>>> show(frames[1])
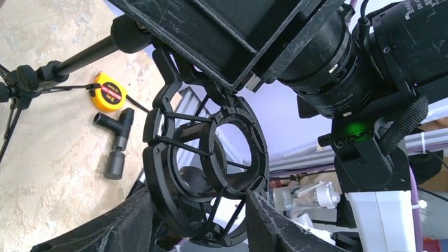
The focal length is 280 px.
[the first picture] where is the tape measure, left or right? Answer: left
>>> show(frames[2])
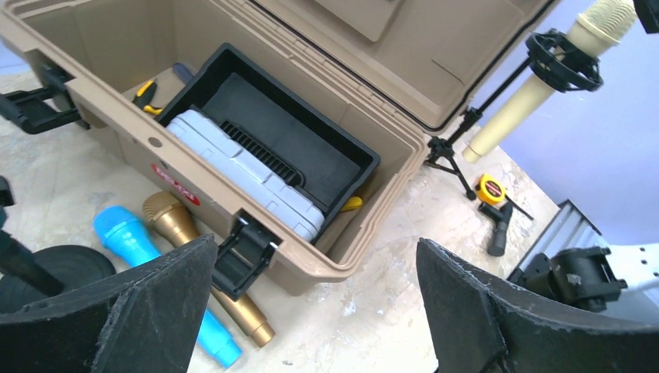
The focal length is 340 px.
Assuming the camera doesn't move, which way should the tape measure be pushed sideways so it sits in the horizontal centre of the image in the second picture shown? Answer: left
